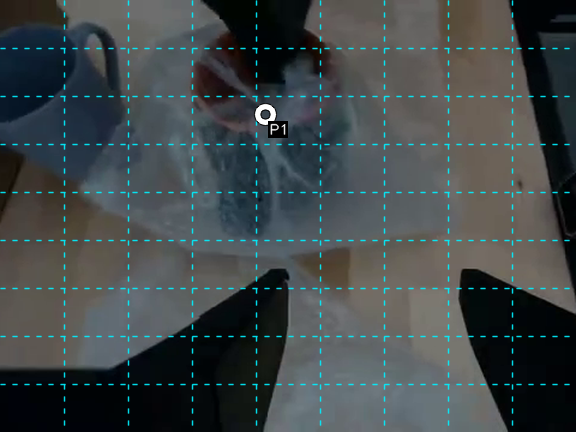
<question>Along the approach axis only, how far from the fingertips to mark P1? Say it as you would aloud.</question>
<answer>One hundred twenty-two millimetres</answer>
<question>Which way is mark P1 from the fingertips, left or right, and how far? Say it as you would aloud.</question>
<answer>Fifty millimetres left</answer>
